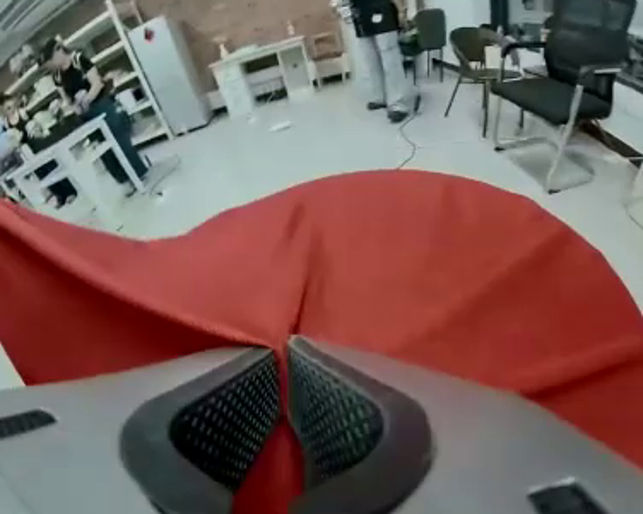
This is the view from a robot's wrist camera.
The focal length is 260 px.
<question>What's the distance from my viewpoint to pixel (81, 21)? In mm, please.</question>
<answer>1717 millimeters</answer>
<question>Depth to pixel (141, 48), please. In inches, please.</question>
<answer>76.7 inches</answer>
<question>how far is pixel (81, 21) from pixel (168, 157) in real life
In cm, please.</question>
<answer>276.0 centimeters</answer>
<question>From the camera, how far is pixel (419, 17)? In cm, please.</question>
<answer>175.1 centimeters</answer>
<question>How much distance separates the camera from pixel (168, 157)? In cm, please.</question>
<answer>234.6 centimeters</answer>
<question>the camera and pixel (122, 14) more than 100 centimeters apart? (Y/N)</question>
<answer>Y</answer>
